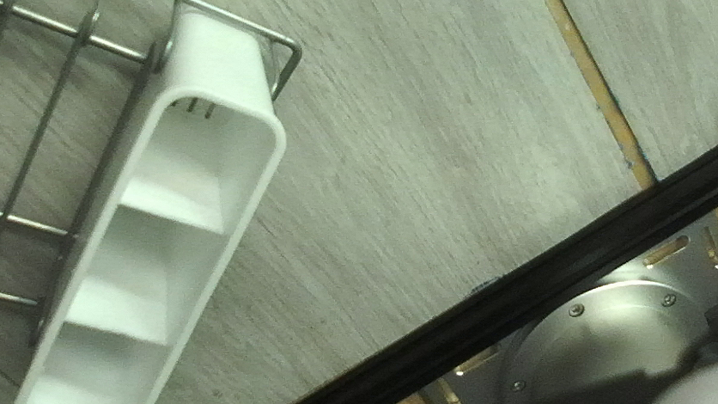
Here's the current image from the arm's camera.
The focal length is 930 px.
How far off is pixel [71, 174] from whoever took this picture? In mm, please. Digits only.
423

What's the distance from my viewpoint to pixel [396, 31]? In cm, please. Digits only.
41.3

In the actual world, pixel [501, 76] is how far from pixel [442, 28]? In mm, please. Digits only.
38

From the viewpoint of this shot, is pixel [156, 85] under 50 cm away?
Yep

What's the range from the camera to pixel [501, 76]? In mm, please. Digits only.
432

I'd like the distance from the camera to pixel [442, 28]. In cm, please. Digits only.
41.6

